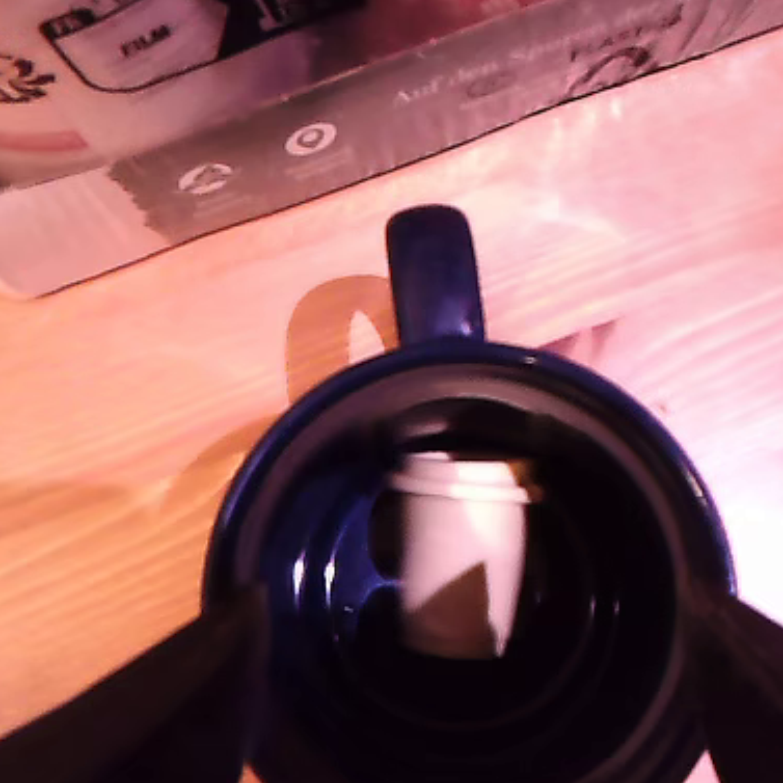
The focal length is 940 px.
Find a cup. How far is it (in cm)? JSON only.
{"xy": [435, 279], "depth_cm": 16.2}
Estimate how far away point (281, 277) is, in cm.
25.0
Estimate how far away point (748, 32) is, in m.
0.256
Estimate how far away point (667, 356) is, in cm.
24.5
